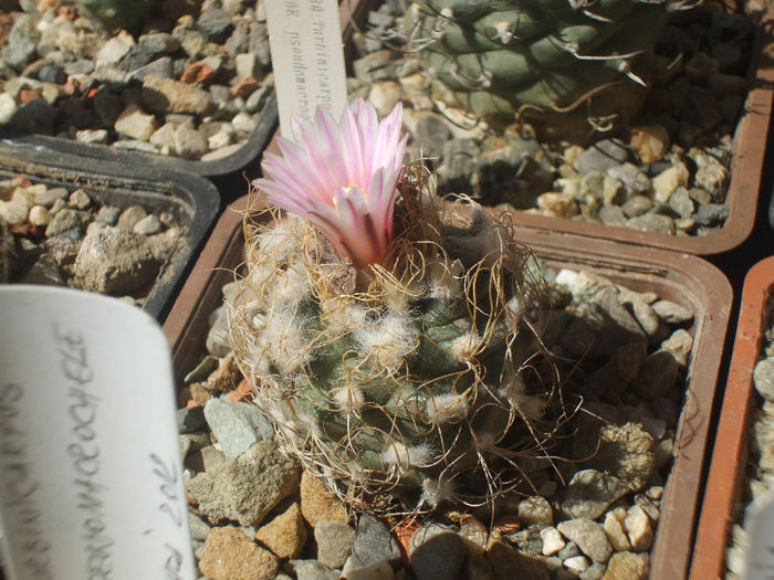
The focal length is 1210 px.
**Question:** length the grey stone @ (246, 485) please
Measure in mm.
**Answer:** 16 mm

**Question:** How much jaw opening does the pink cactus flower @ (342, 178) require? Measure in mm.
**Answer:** 19 mm

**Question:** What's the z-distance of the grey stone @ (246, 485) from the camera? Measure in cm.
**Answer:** 17.2 cm

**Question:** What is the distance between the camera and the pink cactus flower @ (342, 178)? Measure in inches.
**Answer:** 5.7 in

